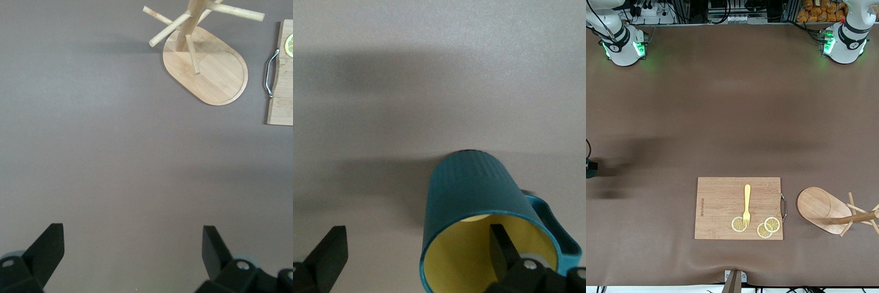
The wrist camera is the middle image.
> how far left-right is the cup located at <477, 221> relative to the hand
Round it.
2 inches to the right.
